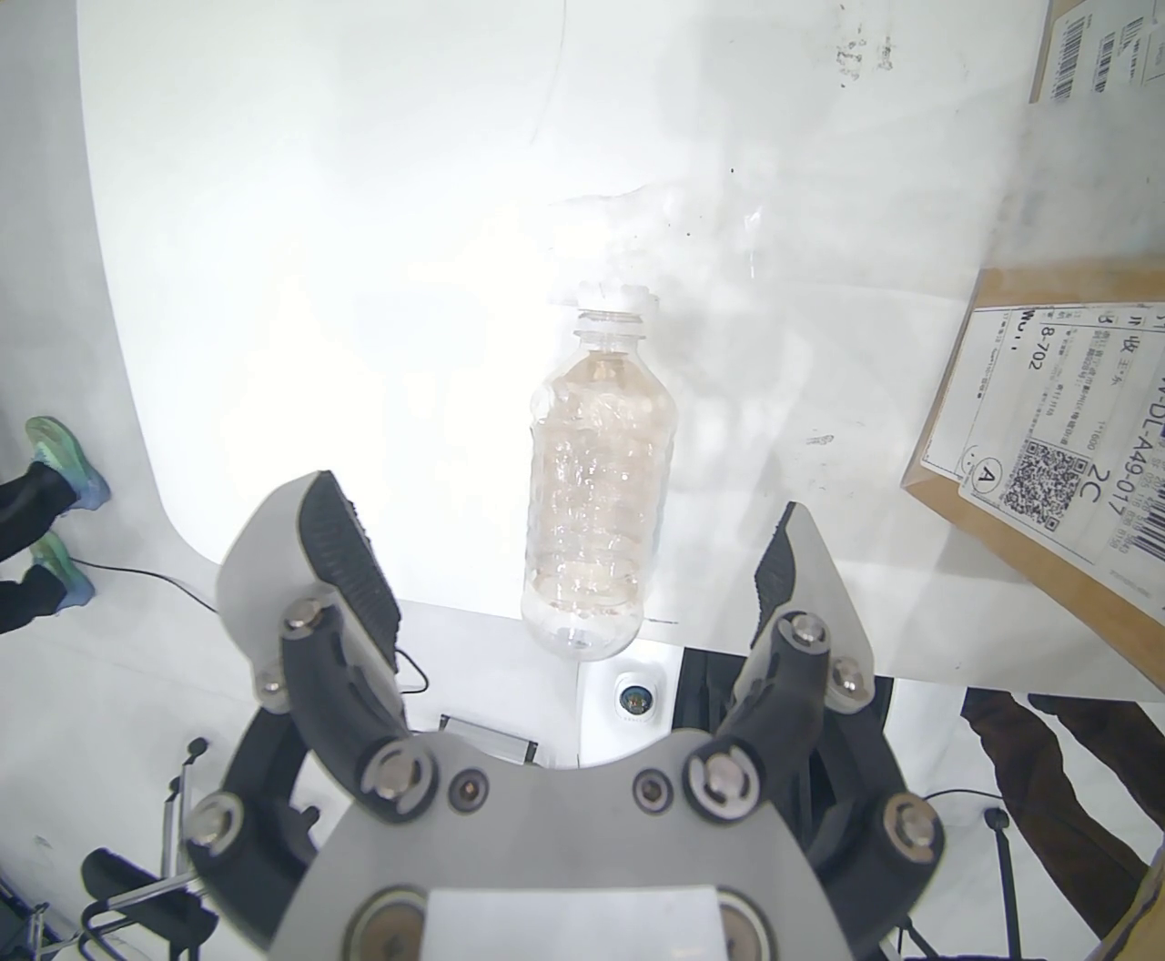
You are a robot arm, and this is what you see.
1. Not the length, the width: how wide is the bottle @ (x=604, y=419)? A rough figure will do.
Approximately 6 centimetres
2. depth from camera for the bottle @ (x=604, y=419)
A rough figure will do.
Approximately 18 centimetres
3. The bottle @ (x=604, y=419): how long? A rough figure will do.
Approximately 17 centimetres
